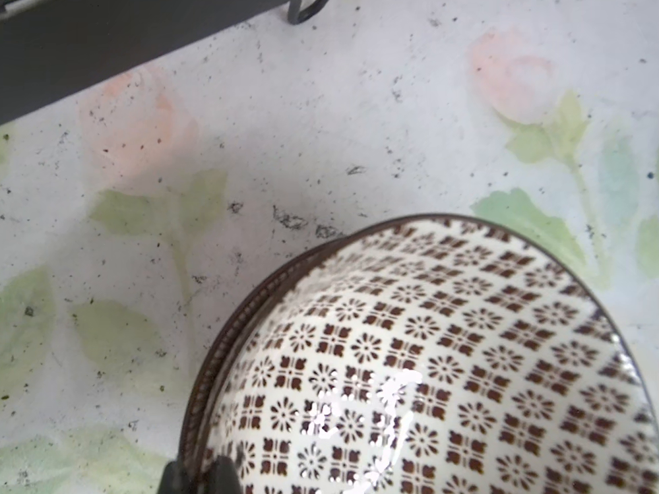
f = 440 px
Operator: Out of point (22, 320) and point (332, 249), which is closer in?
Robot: point (332, 249)
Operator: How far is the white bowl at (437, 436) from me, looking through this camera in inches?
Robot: 6.4
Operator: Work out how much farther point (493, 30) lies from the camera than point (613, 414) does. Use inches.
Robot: 2.8
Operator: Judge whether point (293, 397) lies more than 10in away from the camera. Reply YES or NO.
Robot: NO
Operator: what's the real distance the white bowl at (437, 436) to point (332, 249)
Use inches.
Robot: 3.3
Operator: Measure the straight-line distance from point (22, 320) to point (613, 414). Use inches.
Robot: 7.1
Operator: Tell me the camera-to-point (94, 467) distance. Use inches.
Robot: 5.8
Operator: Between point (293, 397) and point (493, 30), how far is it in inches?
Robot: 6.6
